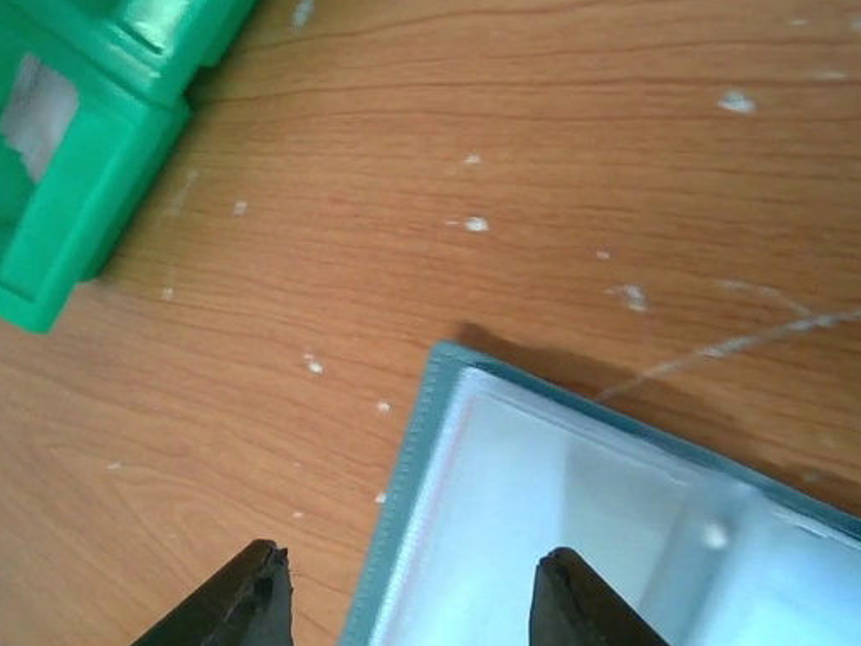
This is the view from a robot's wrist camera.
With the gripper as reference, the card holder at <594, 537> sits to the right.
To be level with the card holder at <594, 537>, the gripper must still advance 0.04 metres.
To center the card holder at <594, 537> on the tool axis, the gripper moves 0.04 metres to the right and 0.03 metres down.
